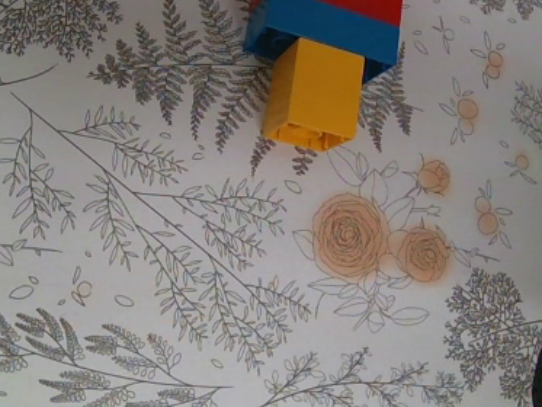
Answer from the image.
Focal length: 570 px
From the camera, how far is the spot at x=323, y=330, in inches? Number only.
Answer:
10.3
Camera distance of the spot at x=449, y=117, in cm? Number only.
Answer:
29.8
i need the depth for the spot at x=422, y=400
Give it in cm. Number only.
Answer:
27.5
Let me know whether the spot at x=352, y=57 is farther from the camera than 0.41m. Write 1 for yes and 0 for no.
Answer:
0
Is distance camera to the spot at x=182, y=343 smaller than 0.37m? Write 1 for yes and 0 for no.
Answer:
1
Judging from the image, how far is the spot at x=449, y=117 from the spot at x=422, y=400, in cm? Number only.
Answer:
14.1
